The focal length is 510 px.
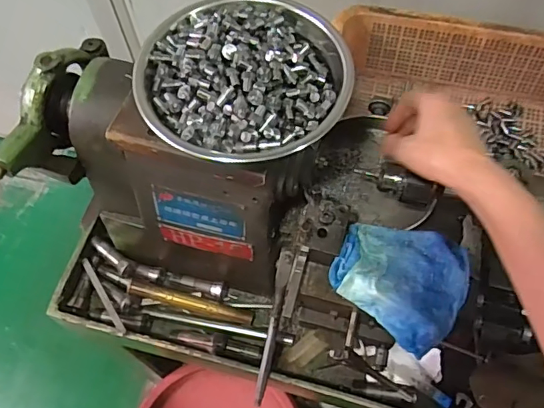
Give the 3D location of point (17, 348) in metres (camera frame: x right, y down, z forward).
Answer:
(-0.648, 0.368, 1.288)

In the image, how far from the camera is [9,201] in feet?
5.04

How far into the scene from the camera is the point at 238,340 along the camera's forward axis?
0.65 m

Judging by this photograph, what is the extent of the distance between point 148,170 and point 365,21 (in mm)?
410

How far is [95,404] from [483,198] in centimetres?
115.0

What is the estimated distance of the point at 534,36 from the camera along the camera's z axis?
2.258 feet

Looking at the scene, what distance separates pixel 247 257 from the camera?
0.58 metres

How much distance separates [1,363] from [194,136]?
1181 millimetres

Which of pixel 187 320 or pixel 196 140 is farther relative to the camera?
pixel 187 320

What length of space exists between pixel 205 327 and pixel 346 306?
26.3 centimetres

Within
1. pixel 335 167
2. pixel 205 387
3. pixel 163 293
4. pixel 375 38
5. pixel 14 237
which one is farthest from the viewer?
pixel 14 237

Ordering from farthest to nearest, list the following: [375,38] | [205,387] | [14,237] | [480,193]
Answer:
[14,237] > [205,387] > [375,38] > [480,193]

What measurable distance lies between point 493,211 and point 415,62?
0.46 m

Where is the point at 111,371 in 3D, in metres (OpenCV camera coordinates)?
(-0.396, 0.411, 1.245)

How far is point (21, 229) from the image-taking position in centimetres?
146.4

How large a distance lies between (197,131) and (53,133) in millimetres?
235

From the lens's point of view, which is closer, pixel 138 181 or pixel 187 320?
pixel 138 181

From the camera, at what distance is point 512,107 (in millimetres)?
747

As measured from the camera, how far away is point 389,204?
0.54 meters

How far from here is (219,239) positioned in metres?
0.56

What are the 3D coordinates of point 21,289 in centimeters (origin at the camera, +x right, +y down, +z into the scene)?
(-67.3, 22.8, 135.9)

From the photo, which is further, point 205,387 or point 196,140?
point 205,387

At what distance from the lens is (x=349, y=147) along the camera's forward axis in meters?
0.58
